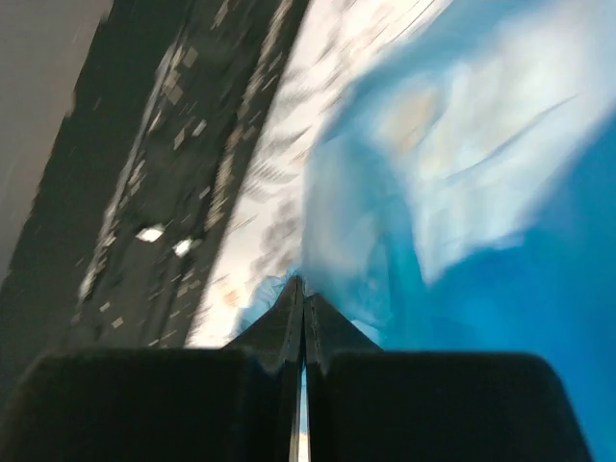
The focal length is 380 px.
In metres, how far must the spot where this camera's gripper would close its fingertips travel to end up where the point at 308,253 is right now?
0.170

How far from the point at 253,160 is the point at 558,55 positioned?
31.4 cm

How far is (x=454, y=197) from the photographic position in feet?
1.132

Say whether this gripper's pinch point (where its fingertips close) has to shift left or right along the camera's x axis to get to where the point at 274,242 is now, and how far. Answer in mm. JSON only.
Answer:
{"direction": "left", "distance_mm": 26}

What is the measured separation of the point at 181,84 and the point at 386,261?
0.225m

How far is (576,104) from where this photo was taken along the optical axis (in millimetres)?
360

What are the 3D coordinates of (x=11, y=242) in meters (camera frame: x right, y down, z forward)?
(-0.219, 0.005, 0.276)

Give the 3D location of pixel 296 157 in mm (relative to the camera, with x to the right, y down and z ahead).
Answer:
(-10, -65, 317)

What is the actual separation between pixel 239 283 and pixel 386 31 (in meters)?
0.254

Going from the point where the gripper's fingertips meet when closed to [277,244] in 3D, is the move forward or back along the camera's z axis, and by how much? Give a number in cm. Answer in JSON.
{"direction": "forward", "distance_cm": 16.5}

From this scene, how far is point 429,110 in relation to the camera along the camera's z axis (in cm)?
33.9

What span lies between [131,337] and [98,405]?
0.975 feet

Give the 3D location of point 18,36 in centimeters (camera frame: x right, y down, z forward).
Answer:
(-21.4, -14.7, 27.7)

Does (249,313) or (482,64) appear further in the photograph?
(482,64)

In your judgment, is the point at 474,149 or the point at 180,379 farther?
the point at 474,149

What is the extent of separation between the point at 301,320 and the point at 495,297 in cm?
30.9

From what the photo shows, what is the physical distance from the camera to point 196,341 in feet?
0.989

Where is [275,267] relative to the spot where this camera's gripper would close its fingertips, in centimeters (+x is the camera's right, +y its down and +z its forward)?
(-2.6, 0.7, 16.4)

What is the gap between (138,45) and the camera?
29.3 cm

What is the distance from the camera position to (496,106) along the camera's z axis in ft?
1.148

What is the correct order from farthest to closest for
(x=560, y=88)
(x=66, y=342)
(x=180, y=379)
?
(x=560, y=88) → (x=66, y=342) → (x=180, y=379)

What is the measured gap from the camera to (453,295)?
1.134 feet

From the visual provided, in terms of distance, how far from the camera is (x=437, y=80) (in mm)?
339

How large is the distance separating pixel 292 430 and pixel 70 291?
285 millimetres

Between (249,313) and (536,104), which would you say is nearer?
(249,313)

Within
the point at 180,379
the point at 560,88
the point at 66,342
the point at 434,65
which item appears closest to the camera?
the point at 180,379

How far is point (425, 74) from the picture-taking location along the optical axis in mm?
337
